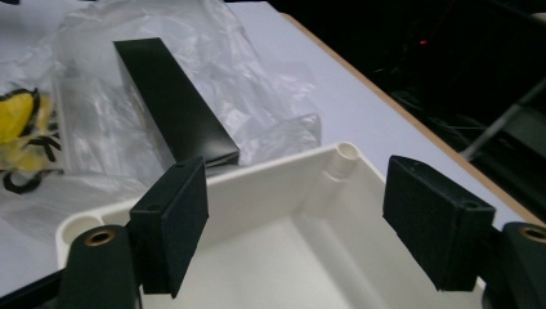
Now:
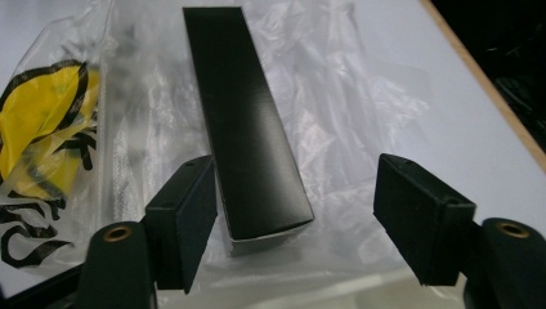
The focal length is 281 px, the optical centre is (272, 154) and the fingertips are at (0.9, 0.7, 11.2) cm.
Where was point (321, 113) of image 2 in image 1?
[237, 103]
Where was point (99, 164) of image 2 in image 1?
[65, 155]
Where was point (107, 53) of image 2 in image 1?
[58, 74]
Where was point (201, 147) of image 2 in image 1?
[146, 141]
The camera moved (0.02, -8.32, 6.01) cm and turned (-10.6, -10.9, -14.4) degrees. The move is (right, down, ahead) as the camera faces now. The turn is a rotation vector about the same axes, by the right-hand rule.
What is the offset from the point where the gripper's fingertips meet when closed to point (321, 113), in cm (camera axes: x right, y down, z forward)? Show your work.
Match in image 1: (237, 103)
Lens distortion: small
With the camera's turn undone = (237, 103) rotated by (10.6, 10.9, 14.4) degrees = (311, 47)
Parallax in y = 47 - 113 = -66 px
Pixels from centre = 47 - 154 = -107 px
Depth = (focal length · move down - pixels from centre · move ahead) / parallax = (281 · (-8.32) - (-107) · 6.01) / (-66) = (-2337.92 - (-643.07)) / (-66) = -1694.85 / (-66) = 25.7 cm
Right of the camera = (x - centre x) · depth / focal length = (321 - 272) · 25.7 / 281 = 4.5 cm
Down from the camera = (y - centre y) · depth / focal length = (113 - 154) · 25.7 / 281 = -3.7 cm
Offset = (right, down, depth) - fingertips = (4.5, -3.7, 25.7) - (0.9, 0.7, 11.2) = (3.6, -4.4, 14.5) cm
Between the fingers? no
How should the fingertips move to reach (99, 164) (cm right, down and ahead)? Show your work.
Match in image 1: (65, 155)
Lens distortion: small
With the camera's turn undone = (65, 155) rotated by (10.6, 10.9, 14.4) degrees = (145, 64)
Parallax in y = 64 - 164 = -100 px
Pixels from centre = 64 - 154 = -90 px
Depth = (focal length · move down - pixels from centre · move ahead) / parallax = (281 · (-8.32) - (-90) · 6.01) / (-100) = (-2337.92 - (-540.9)) / (-100) = -1797.02 / (-100) = 18.0 cm
Right of the camera = (x - centre x) · depth / focal length = (99 - 272) · 18.0 / 281 = -11.1 cm
Down from the camera = (y - centre y) · depth / focal length = (164 - 154) · 18.0 / 281 = 0.6 cm
Offset = (right, down, depth) - fingertips = (-11.1, 0.6, 18.0) - (0.9, 0.7, 11.2) = (-12.0, -0.1, 6.8) cm
Between the fingers? no
